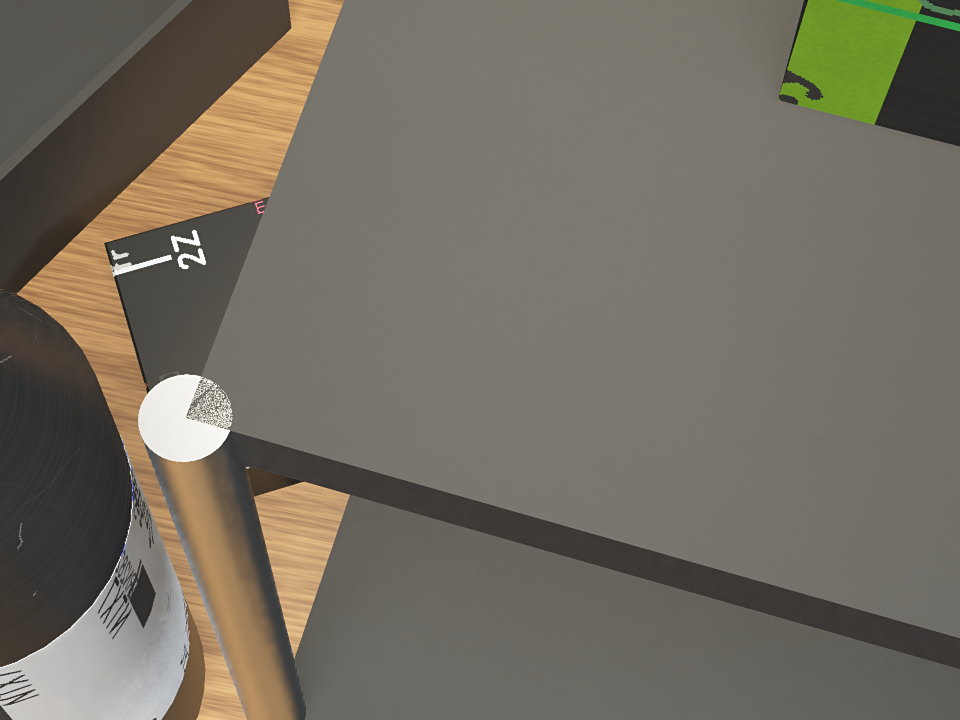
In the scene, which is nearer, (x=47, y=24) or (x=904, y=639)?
(x=904, y=639)

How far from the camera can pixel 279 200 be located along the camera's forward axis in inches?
10.40

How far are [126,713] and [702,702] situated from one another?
16.5 centimetres

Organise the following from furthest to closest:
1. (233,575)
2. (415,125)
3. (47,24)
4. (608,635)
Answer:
(47,24)
(608,635)
(233,575)
(415,125)

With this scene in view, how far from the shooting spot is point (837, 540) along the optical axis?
0.25 meters

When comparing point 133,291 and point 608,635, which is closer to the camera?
point 608,635

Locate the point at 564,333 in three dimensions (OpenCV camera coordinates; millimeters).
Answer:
(11, -3, 257)

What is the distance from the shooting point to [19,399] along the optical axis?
37.4cm

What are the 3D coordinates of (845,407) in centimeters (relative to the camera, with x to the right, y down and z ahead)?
(4.7, 0.6, 25.4)

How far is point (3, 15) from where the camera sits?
25.76 inches

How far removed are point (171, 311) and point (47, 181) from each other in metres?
0.05

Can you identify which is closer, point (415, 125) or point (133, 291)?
point (415, 125)

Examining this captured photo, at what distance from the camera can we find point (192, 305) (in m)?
0.59

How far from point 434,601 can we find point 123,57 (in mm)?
243

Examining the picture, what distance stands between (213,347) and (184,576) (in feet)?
1.11

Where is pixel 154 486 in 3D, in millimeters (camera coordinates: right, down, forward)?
(-97, 38, 594)

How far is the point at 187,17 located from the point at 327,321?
0.36m

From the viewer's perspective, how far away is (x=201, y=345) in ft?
1.91

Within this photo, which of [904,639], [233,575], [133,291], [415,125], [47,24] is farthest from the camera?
[47,24]

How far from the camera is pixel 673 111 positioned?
0.889 feet

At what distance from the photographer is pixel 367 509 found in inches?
16.29

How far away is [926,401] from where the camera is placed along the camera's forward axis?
255 millimetres
